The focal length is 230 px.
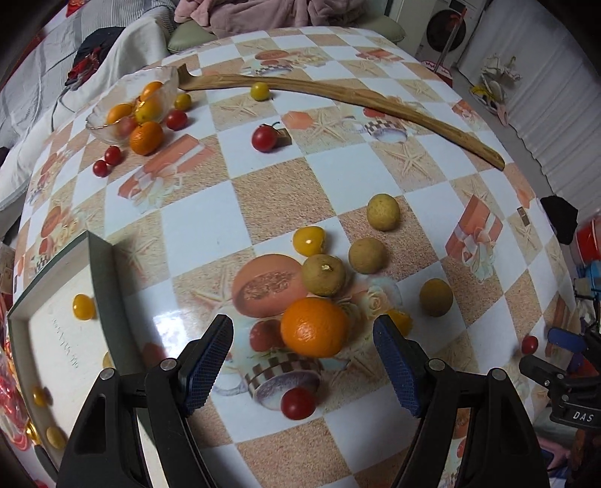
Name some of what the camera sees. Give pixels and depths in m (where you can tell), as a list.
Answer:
- yellow tomato (309, 240): 0.147 m
- orange (314, 327): 0.114 m
- glass bowl (114, 127)
- red cherry tomato (298, 402): 0.115 m
- long curved wooden stick (338, 94): 0.212 m
- white tray (100, 270)

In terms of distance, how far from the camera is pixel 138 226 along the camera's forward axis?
6.30 inches

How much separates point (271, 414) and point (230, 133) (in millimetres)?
238

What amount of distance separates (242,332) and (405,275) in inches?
4.83

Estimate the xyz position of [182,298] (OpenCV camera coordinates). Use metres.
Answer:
(-0.085, 0.030, 0.146)

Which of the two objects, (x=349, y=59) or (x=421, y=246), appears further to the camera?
(x=349, y=59)

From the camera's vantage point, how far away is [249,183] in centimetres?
17.7

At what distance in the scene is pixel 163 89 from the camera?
161mm

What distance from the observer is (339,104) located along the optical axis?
0.217m

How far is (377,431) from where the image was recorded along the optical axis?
12.4cm

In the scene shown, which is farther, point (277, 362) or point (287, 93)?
point (287, 93)

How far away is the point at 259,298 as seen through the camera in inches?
5.90

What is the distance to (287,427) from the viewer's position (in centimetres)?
12.4

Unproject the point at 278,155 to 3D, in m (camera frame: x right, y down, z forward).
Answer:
(-0.021, -0.087, 0.187)

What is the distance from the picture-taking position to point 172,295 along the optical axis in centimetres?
14.6

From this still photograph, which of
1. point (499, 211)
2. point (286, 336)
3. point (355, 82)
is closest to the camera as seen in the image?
point (286, 336)

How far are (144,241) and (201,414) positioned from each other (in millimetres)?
140

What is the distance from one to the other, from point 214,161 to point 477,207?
263 millimetres
